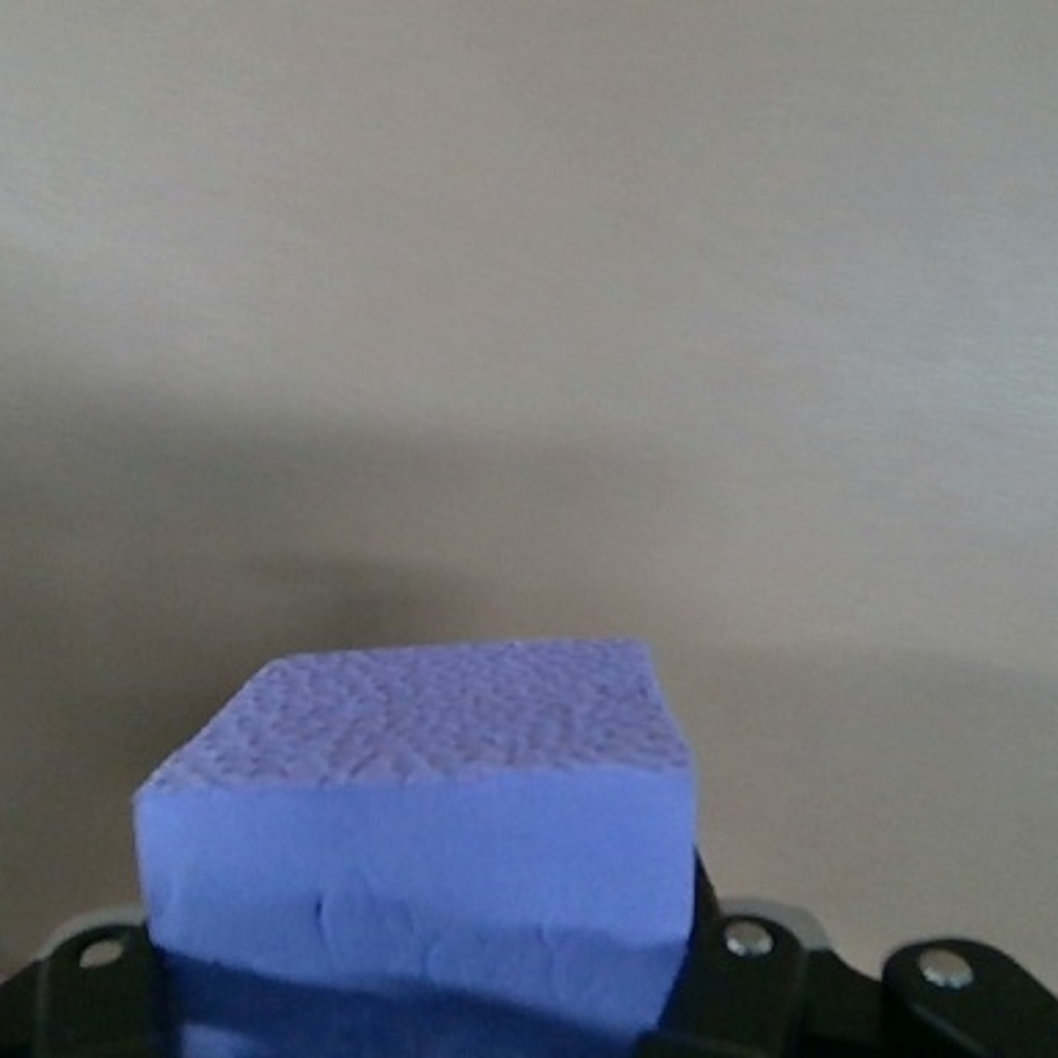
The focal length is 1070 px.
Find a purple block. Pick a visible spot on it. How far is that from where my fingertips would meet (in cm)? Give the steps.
Where the fingertips would meet: at (454, 833), depth ≈ 16.4 cm
Purple block: at (428, 847), depth ≈ 10.9 cm
Ahead = object depth - fingertip depth = 10.9 - 16.4 = -5.5 cm
Right of the fingertips ≈ 0.1 cm
Down from the fingertips ≈ -1.9 cm
Distance = √(ahead² + right² + down²) = √((-5.5)² + 0.1² + (-1.9)²) = 5.8 cm
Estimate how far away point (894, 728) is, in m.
0.27
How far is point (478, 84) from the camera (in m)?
0.28
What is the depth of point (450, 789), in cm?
10.8
